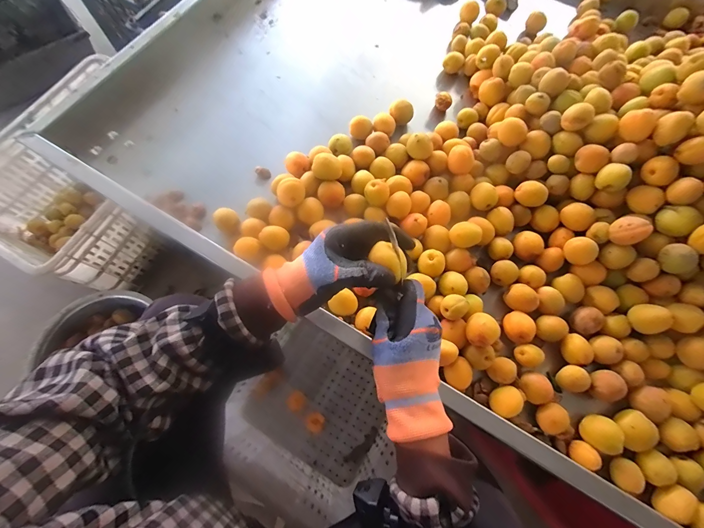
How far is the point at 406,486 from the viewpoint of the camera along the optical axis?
0.28 metres

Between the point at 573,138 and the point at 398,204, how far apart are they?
30.0 cm

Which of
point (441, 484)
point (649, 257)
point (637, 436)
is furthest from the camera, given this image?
point (649, 257)

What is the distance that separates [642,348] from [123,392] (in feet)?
2.15

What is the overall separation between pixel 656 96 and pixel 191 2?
2.775 ft

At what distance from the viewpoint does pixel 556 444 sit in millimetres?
421

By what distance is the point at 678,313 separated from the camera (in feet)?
1.44

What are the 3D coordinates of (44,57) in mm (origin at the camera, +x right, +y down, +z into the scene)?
(-1086, -729, 1105)

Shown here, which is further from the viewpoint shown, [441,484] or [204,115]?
[204,115]

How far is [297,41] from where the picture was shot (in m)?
0.67

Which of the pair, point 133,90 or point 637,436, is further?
point 133,90

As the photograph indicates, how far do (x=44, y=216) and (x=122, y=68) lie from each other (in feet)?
1.91

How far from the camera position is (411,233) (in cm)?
50.1

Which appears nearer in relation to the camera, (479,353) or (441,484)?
(441,484)

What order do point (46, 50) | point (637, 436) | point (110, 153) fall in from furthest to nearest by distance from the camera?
point (46, 50) > point (110, 153) > point (637, 436)

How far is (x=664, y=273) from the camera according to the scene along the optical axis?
459 millimetres

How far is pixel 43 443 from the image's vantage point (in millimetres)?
227

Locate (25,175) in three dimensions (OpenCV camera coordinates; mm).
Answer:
(-868, -234, 831)

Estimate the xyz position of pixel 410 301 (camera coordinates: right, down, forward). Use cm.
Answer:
(5.7, 3.7, 30.5)

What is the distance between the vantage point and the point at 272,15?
0.69 m

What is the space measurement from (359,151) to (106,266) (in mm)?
686

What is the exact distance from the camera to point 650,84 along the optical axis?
1.643ft

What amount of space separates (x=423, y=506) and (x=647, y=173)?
54.7cm
